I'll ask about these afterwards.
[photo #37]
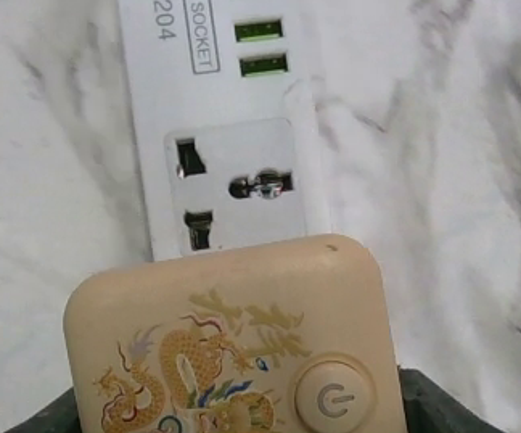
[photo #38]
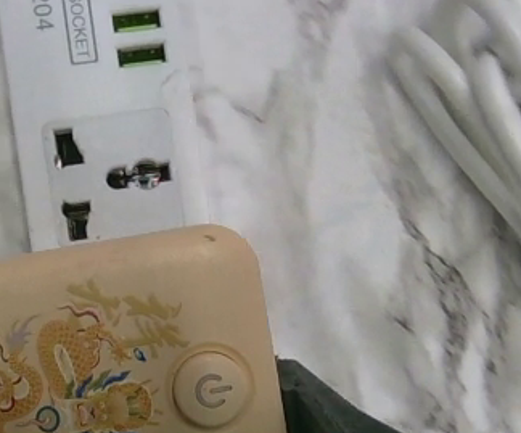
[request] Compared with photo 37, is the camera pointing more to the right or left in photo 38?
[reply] Right
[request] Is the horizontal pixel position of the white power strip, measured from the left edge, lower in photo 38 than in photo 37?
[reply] Yes
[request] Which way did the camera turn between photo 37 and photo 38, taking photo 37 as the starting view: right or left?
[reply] Right
